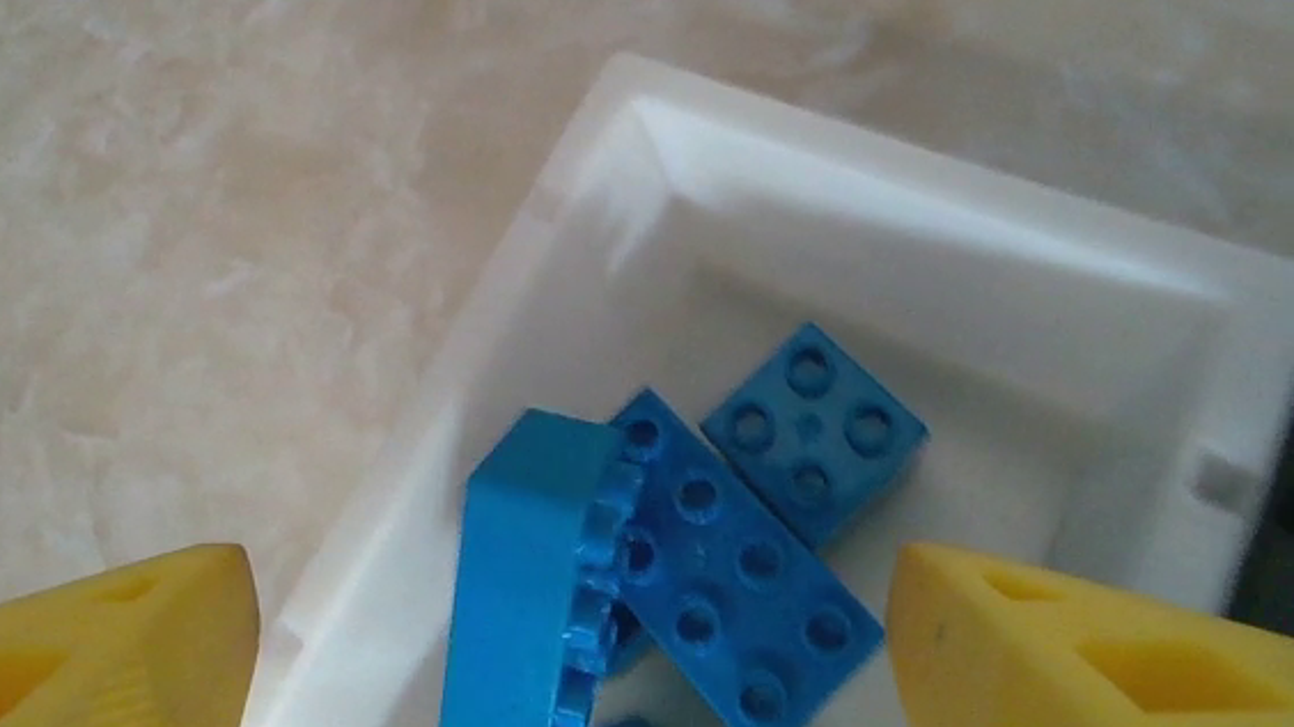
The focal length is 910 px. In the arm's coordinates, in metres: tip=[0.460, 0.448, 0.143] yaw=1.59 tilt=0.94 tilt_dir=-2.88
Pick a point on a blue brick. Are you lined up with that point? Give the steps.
Blue brick: at (533, 585)
Spot straight below the gripper: (709, 631)
Error right in the picture ≈ -0.022 m
Error up in the picture ≈ 0.006 m
Picture right, in the arm's axes = (cos(yaw), sin(yaw)) = (cos(1.59), sin(1.59)) = (-0.019, 1.000)
Picture up, in the arm's axes = (-sin(yaw), cos(yaw)) = (-1.000, -0.019)
Move = error right × picture right + error up × picture up = -0.022 × (-0.019, 1.000) + 0.006 × (-1.000, -0.019) = (-0.006, -0.022) m
New position = tip + move = (0.460, 0.448) + (-0.006, -0.022) = (0.454, 0.426) m
Length of the move = √((-0.006)² + (-0.022)²) = 0.023 m
Lined up (within 0.02 m)? 0.023 ≥ 0.02, so no
